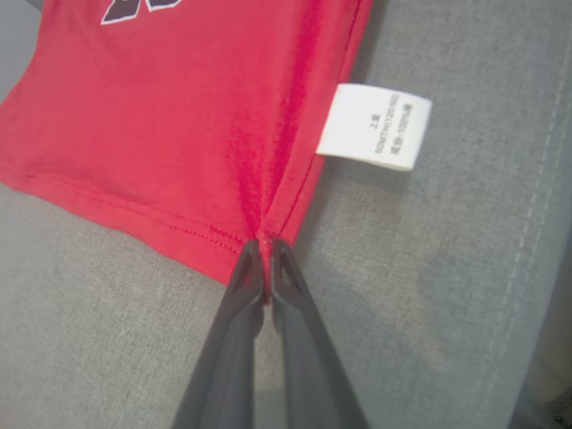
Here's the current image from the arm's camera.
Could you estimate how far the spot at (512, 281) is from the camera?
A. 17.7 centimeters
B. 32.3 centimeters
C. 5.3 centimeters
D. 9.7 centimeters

D.

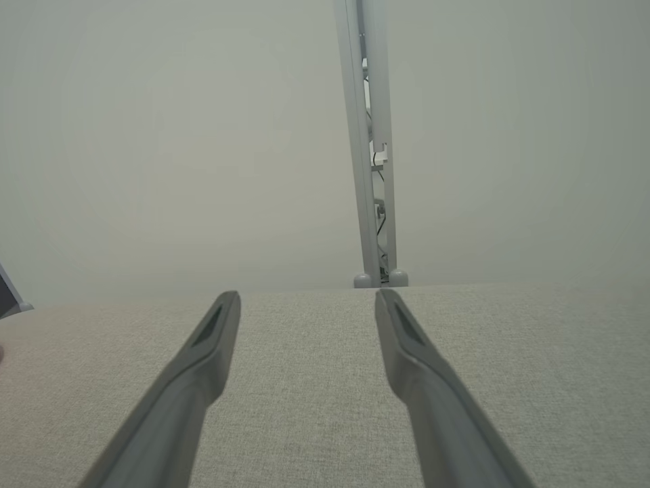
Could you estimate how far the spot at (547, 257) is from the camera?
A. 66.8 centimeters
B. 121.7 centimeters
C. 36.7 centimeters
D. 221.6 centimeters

A.

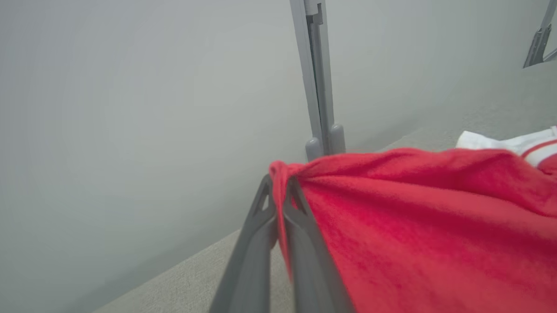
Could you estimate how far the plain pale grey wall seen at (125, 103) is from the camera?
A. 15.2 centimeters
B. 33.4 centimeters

B.

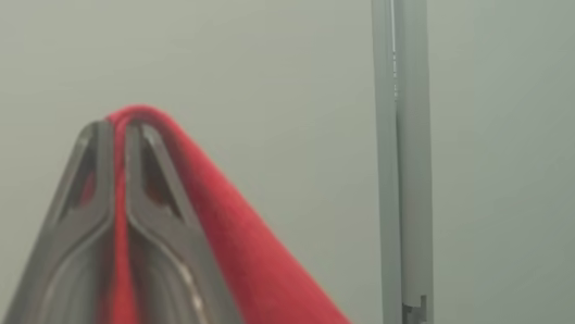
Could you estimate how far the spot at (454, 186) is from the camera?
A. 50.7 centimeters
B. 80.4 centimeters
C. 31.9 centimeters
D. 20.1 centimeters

B.

